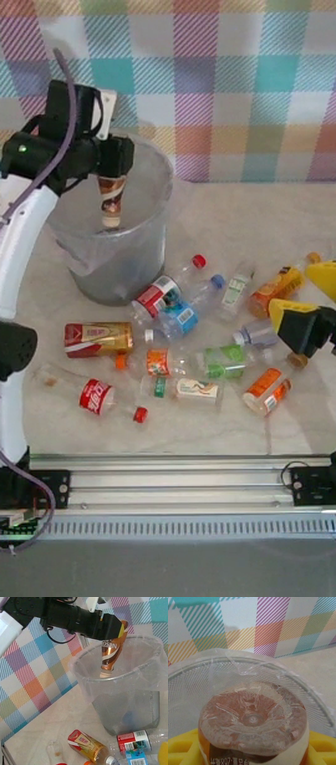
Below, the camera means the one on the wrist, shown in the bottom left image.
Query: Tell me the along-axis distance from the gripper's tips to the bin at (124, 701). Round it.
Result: Approx. 33 centimeters.
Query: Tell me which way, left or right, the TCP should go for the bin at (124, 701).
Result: Easy: right.
